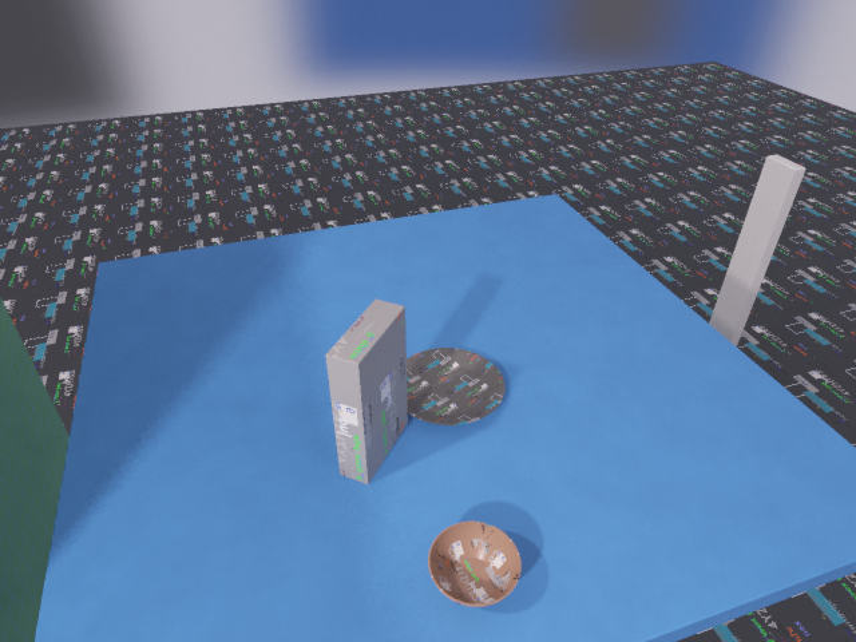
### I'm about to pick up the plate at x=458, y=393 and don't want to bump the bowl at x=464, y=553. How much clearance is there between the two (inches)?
approx. 6.1 inches

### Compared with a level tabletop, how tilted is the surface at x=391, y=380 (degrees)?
approx. 90°

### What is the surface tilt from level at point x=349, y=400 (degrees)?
approx. 90°

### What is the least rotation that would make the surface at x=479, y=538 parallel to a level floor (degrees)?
approx. 56°

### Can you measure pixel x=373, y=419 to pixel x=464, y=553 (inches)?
approx. 6.4 inches

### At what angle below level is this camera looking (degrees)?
approx. 37°

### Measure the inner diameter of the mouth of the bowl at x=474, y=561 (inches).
approx. 3.3 inches

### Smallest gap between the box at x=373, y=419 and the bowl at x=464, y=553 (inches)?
approx. 4.6 inches

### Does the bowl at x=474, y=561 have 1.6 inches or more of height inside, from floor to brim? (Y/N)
N

